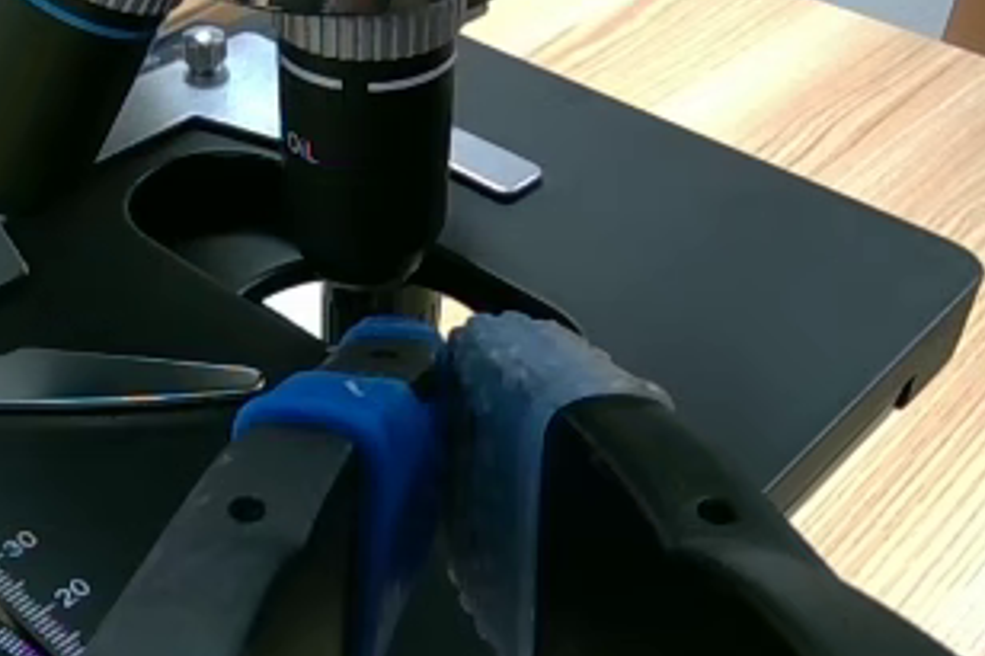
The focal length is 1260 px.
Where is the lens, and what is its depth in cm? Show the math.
Pixel: (369, 145)
Endpoints: (286, 163), (446, 163)
Span in pixels = 446 - 286 = 160 px
Real span ≈ 2.0 cm
Distance = focal length * real span / span in pixels = 1260 * 2.0 / 160 = 15.8 cm
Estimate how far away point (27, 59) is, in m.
0.148
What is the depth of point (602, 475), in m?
0.100
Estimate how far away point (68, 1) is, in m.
0.141
